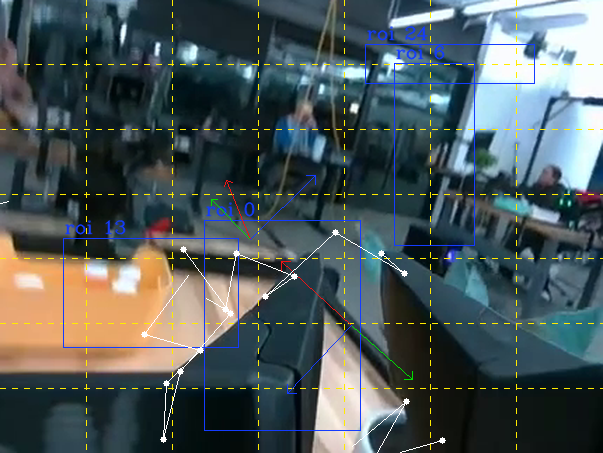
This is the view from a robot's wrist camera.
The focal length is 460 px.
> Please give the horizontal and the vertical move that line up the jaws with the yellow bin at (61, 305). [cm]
Left: 26.2 cm, then down: 19.9 cm.
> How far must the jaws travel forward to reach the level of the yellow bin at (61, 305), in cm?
28.3 cm.
